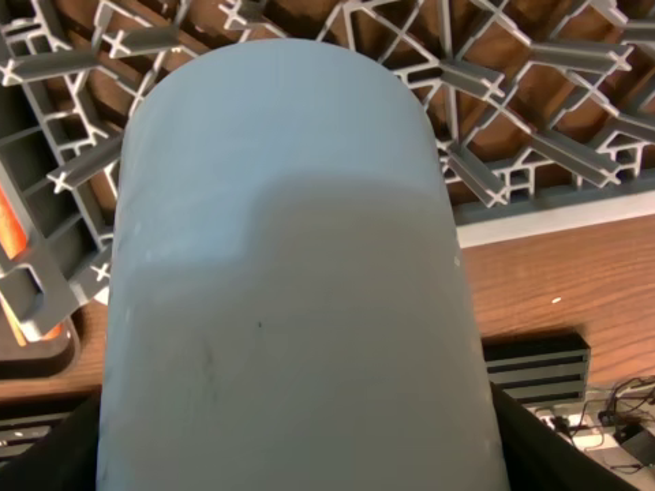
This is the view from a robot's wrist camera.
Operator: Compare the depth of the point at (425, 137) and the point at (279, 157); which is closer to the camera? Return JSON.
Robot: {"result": "point at (279, 157)"}
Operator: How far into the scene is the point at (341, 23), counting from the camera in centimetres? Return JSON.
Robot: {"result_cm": 25.7}
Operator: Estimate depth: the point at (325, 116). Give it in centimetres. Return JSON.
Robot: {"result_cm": 7.8}
